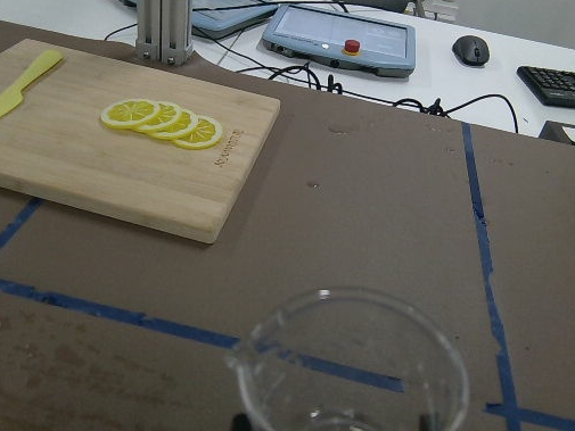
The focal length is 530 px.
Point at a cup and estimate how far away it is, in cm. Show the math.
Pixel: (344, 357)
Opposite edges: (228, 359), (460, 359)
Span in the image = 460 - 228 = 232 px
Real span ~ 16.8 cm
Depth = focal length * real span / span in the image = 530 * 16.8 / 232 = 38.4 cm
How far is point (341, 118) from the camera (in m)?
0.645
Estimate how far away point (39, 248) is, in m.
0.412
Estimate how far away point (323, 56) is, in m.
0.978
